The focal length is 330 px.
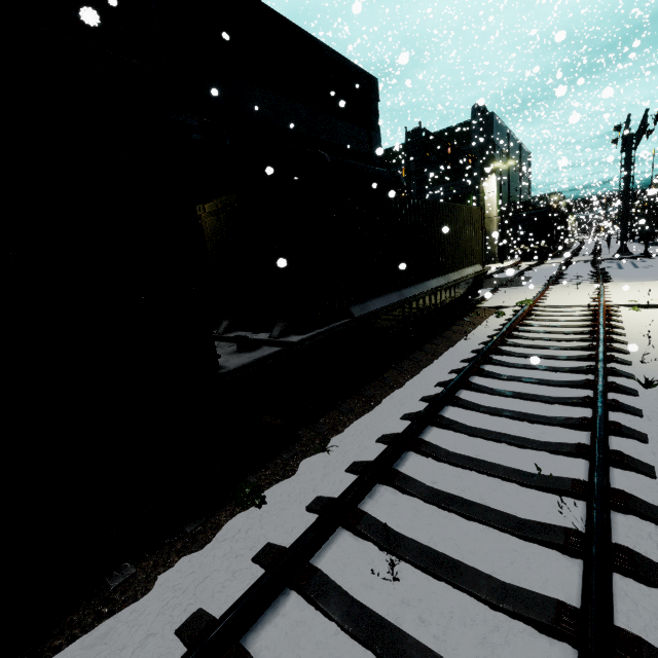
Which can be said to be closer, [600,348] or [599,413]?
[599,413]

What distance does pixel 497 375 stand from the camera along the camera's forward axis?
6598mm

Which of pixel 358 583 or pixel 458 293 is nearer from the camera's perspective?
pixel 358 583

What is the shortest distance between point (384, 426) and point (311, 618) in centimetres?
308

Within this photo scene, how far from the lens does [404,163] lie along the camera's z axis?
39281mm

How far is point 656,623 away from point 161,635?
11.9 feet

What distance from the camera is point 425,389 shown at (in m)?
6.59

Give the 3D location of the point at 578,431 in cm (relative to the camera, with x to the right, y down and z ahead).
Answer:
(344, 141, 454)

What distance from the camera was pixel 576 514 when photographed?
10.5 feet

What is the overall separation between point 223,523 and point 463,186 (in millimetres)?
40086

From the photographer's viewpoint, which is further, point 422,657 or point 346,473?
point 346,473

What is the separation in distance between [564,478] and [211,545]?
389cm

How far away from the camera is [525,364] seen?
704 centimetres

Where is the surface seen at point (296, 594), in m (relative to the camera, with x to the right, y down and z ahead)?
(-0.27, 2.22, 2.75)

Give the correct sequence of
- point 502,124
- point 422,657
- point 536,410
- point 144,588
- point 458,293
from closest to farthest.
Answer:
point 422,657, point 144,588, point 536,410, point 458,293, point 502,124

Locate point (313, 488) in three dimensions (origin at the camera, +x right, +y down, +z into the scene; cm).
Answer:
(-20, 200, 411)

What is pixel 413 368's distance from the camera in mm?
7957

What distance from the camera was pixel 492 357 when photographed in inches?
307

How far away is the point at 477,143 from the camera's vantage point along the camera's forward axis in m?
32.9

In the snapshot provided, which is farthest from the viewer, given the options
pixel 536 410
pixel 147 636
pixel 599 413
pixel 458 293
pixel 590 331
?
pixel 458 293

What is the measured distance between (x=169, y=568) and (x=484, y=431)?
4225 mm

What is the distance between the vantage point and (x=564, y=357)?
7.16 meters

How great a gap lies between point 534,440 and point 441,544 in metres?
2.19
